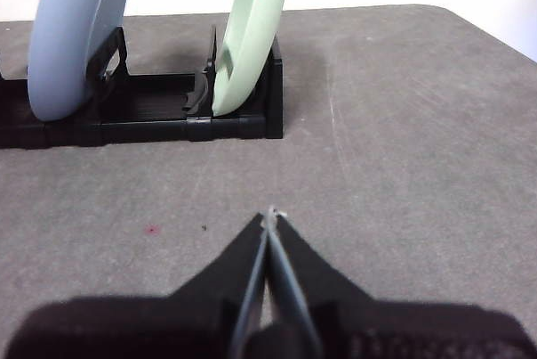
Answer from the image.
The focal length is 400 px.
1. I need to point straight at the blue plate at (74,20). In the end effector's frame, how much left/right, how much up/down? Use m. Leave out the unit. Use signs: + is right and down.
(-0.15, -0.05)
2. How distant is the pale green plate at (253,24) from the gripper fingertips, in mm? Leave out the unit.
195
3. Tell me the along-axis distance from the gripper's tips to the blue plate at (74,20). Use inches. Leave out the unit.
8
